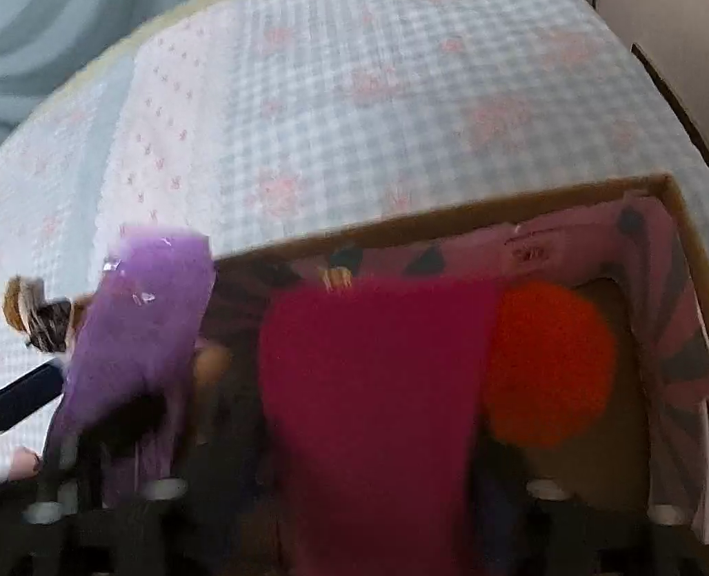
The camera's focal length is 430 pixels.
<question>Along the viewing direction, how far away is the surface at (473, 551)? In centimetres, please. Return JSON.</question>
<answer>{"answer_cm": 8.7}</answer>
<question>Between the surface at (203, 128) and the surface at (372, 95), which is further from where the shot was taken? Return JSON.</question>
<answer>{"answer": "surface at (203, 128)"}</answer>
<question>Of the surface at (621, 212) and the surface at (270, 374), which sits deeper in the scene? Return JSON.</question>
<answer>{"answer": "surface at (621, 212)"}</answer>
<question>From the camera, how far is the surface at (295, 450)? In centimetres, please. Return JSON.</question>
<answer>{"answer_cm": 9.9}</answer>
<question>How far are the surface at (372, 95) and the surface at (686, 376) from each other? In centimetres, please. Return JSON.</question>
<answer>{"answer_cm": 29.0}</answer>
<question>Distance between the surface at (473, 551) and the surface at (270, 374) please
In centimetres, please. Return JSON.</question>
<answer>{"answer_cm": 6.8}</answer>
